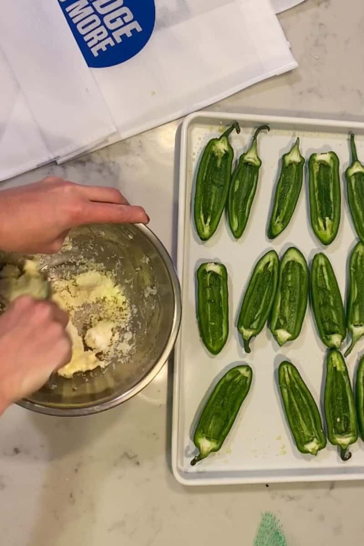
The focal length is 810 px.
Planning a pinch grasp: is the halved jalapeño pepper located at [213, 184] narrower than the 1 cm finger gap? Nope
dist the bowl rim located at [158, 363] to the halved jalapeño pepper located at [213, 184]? Roughly 18.4 cm in a straight line.
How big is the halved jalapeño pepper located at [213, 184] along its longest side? Maybe 10.8 cm.
